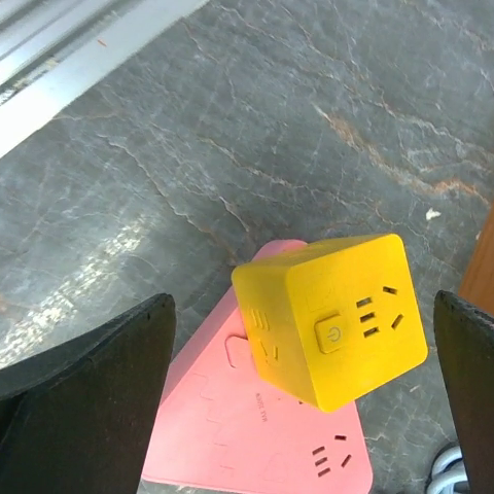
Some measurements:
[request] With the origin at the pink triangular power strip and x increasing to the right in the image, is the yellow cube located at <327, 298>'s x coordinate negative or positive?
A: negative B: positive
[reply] B: positive
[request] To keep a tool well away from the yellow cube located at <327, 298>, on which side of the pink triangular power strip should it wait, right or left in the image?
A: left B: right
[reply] A: left
